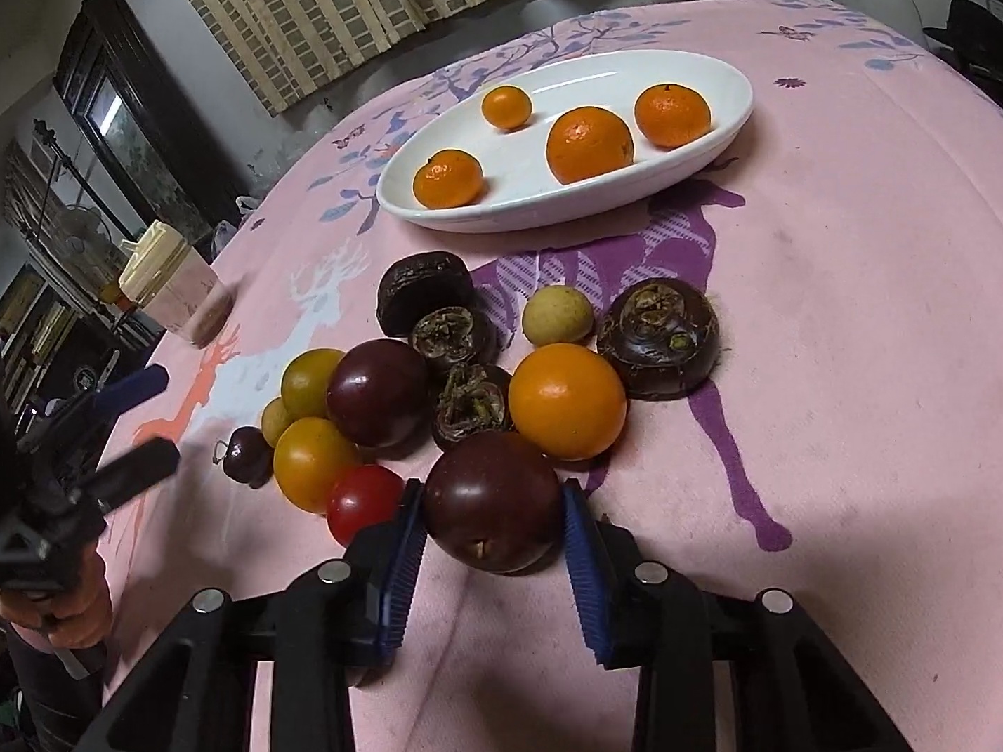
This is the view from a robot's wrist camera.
The larger dark plum seen at 493,494 measures 36 mm across.
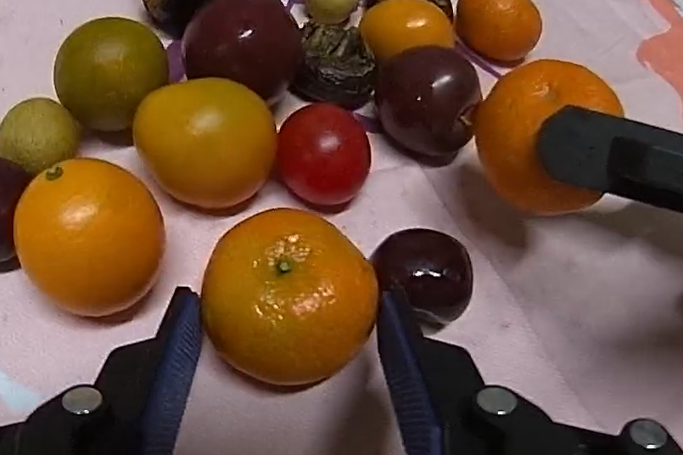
The orange seen at 287,291 measures 40 mm across.
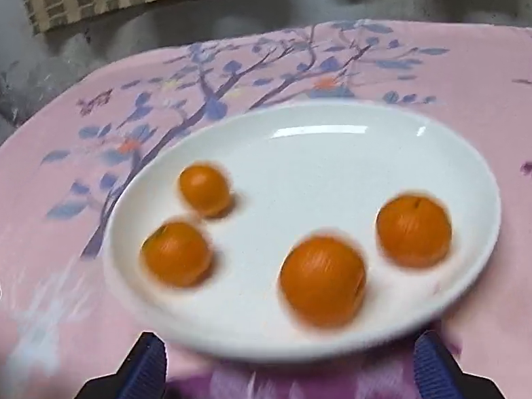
The mandarin seen at 177,253 measures 40 mm across.
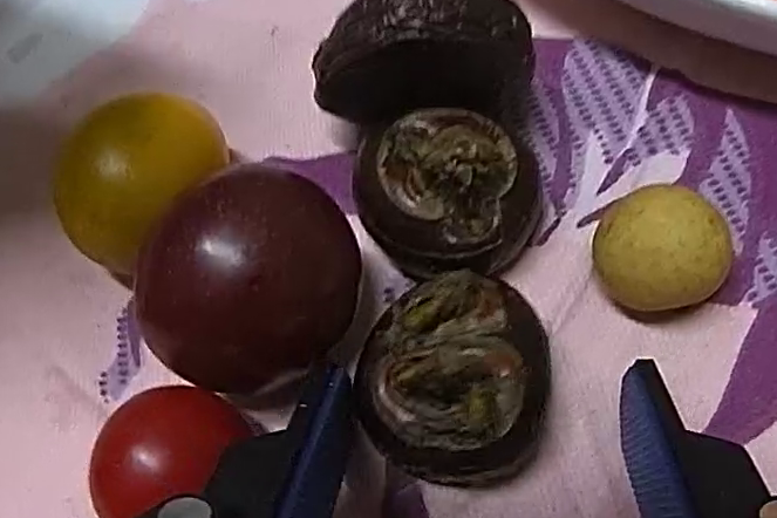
The wrinkled dark fruit seen at 455,363 measures 32 mm across.
